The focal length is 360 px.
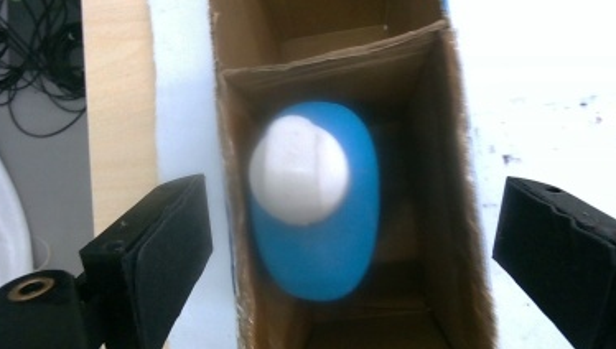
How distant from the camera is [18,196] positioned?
115.1 cm

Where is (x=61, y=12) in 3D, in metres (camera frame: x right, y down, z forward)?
(-0.742, -0.489, 1.101)

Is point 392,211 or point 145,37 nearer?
point 392,211

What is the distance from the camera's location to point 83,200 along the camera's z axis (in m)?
1.11

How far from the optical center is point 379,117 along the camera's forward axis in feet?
0.90

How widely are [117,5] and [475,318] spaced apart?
0.42 m

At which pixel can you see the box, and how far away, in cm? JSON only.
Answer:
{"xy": [453, 188], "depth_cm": 14.9}

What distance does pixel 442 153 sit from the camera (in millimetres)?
166

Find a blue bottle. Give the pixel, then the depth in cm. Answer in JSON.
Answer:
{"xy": [331, 247], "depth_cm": 13.3}

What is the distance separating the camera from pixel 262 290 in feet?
0.52

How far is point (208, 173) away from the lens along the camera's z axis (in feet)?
1.10

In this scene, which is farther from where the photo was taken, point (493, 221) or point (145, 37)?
point (145, 37)

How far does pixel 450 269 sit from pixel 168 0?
0.36m

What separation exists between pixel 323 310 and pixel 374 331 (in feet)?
0.17

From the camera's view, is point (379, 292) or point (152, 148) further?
point (152, 148)

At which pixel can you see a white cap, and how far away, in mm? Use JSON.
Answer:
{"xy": [298, 170], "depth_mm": 107}

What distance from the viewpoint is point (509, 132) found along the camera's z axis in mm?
289

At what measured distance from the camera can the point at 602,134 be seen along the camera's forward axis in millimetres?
278

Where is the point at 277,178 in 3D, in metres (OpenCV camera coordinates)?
(-0.009, 0.001, 0.108)

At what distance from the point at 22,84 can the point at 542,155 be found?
4.796ft
